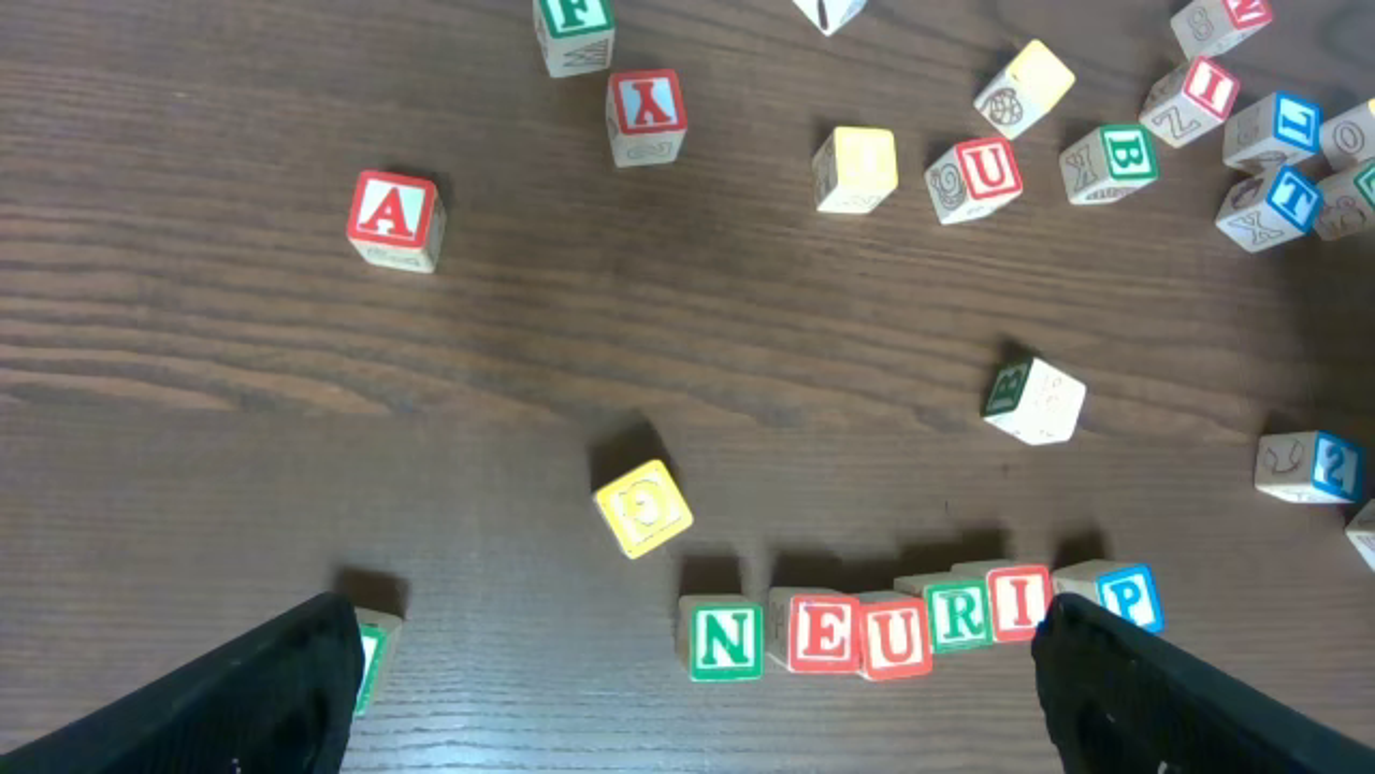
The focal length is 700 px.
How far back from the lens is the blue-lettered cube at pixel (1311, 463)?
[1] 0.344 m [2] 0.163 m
[1]
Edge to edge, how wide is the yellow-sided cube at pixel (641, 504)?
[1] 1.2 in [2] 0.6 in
[1]
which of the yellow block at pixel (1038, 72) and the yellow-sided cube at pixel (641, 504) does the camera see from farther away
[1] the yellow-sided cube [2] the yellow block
[2]
